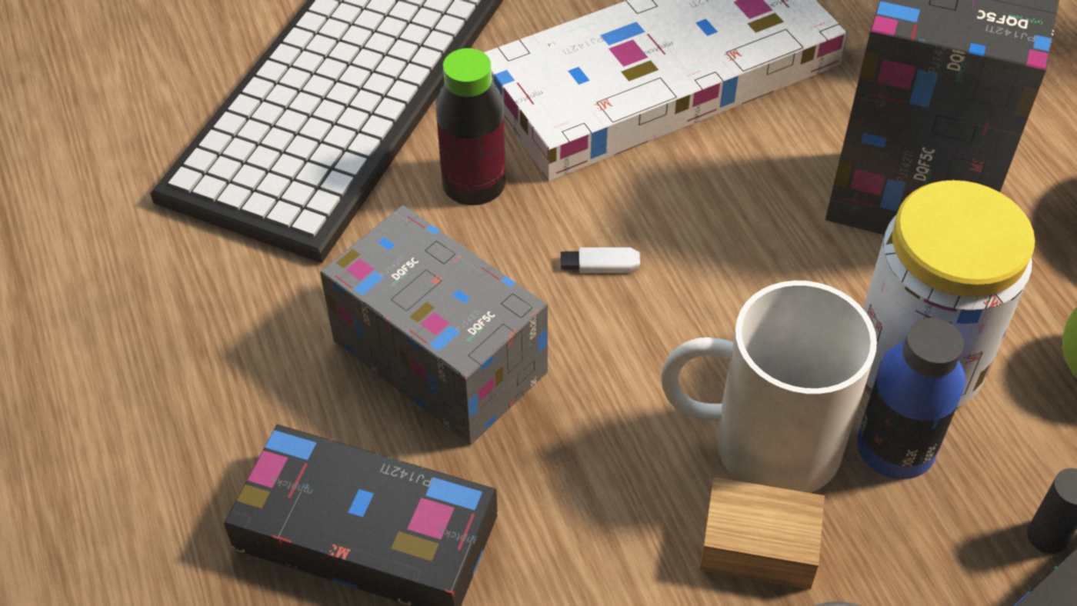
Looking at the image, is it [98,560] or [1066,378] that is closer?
[98,560]

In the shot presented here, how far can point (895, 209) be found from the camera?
0.926 metres

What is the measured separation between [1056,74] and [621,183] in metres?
0.338

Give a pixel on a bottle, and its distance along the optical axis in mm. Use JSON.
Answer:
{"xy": [913, 401], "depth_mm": 776}

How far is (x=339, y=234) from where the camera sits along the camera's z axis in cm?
94.3

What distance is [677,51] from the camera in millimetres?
1009

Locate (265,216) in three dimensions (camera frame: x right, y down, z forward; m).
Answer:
(-0.180, -0.057, 0.941)

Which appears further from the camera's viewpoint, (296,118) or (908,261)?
(296,118)

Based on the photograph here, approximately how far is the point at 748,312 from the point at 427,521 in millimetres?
209

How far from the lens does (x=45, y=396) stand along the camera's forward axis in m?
0.872

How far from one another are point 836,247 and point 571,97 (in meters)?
0.206

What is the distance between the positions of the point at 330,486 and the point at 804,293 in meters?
0.284

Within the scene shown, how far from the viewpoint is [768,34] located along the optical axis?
3.346 feet

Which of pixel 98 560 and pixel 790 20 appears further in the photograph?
pixel 790 20

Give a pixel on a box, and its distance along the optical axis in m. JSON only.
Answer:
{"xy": [938, 101], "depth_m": 0.846}

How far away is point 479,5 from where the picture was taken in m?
1.068

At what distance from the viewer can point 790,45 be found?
101.3 centimetres

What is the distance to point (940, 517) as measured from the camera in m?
0.819

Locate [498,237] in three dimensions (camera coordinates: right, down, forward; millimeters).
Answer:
(-26, -44, 948)
